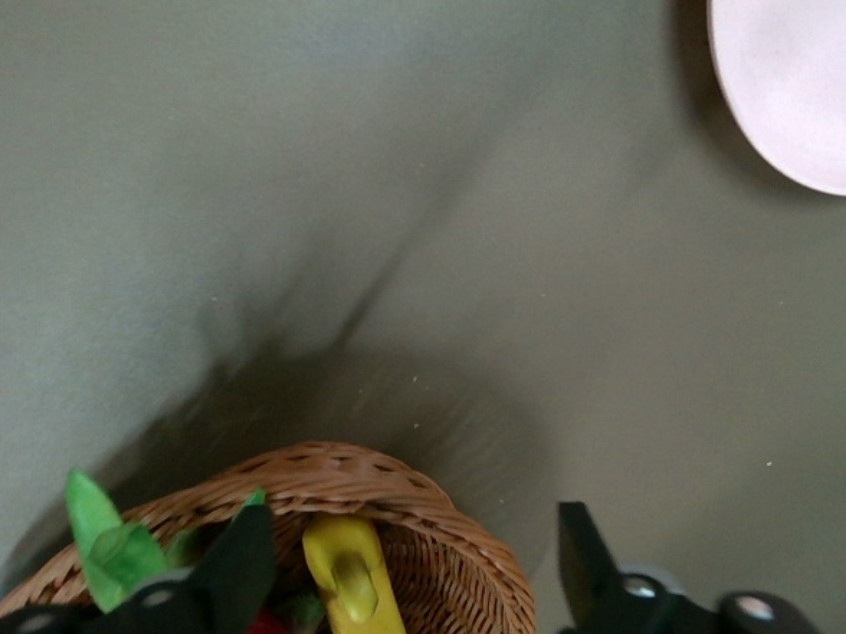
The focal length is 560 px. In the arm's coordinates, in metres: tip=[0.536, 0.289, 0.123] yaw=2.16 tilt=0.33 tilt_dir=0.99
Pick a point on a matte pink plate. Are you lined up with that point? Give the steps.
Matte pink plate: pixel (809, 45)
Going straight down, the gripper lands at: (393, 334)
Offset right in the image: about 0.188 m
Offset up in the image: about 0.130 m
Image right, in the arm's axes = (cos(yaw), sin(yaw)) = (cos(2.16), sin(2.16)) = (-0.556, 0.831)
Image up, in the arm's axes = (-sin(yaw), cos(yaw)) = (-0.831, -0.556)
Move = offset right * image right + offset up * image up = 0.188 * (-0.556, 0.831) + 0.130 * (-0.831, -0.556) = (-0.213, 0.084) m
Target = tip + move = (0.536, 0.289) + (-0.213, 0.084) = (0.323, 0.373) m
Length of the move = sqrt((-0.213)^2 + 0.084^2) = 0.229 m
Lined up (within 0.02 m)? 0.229 >= 0.02, so no
